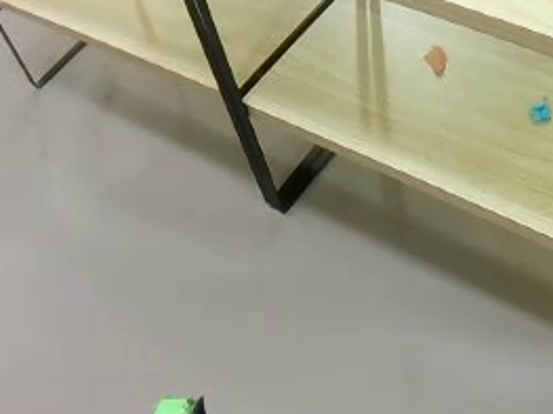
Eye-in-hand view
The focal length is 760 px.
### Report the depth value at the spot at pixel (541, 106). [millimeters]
About 562 mm

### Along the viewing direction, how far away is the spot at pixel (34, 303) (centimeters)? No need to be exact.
About 77 cm

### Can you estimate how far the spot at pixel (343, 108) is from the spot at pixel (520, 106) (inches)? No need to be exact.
About 6 in

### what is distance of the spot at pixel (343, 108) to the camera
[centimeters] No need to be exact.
About 61 cm

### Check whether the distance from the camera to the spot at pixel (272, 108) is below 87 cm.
Yes

